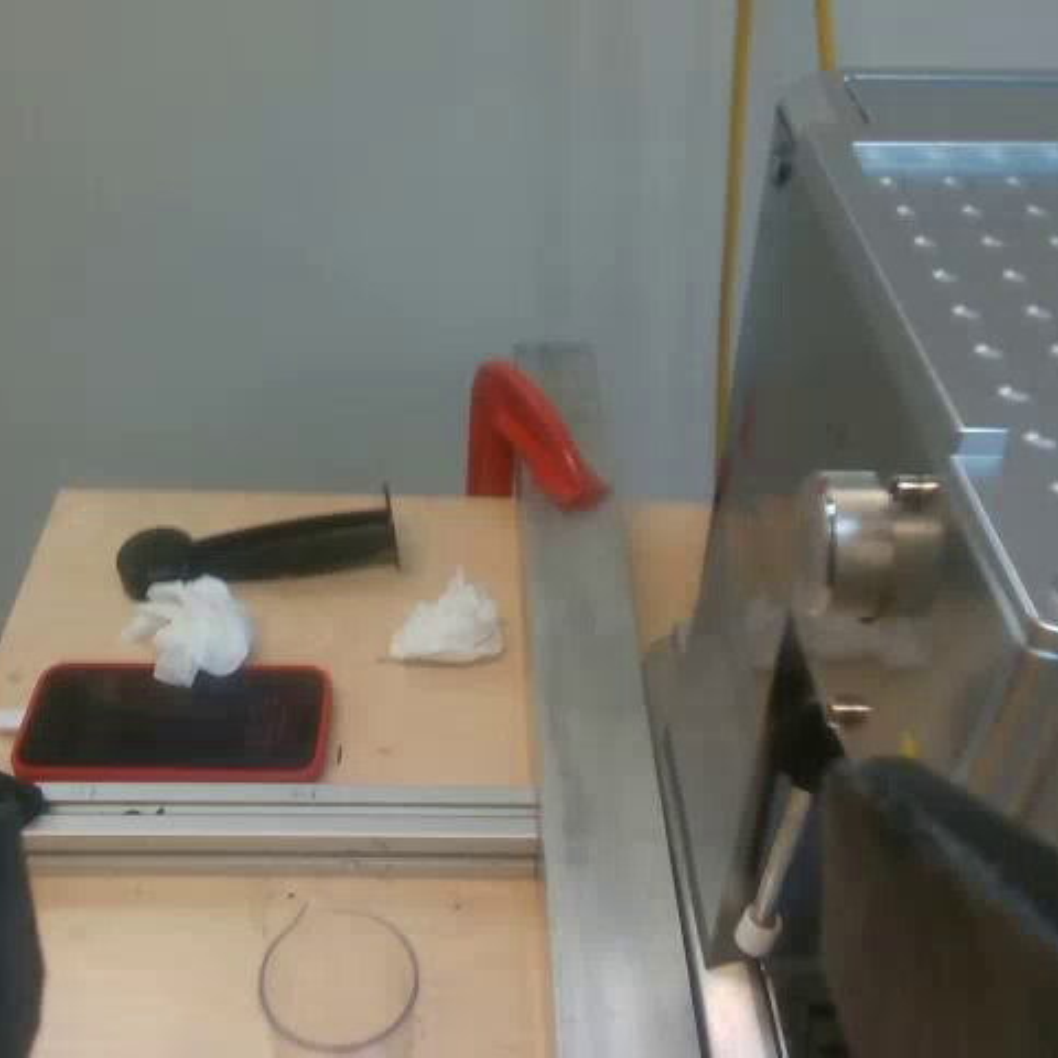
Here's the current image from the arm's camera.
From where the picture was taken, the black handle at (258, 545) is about 71.9 cm away.
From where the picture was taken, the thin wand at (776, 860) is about 43.9 cm away.
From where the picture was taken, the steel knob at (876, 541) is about 30.4 cm away.
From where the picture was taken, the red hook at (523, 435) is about 71.8 cm away.
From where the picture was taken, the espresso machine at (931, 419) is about 29.7 cm away.
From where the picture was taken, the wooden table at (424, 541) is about 75.1 cm away.
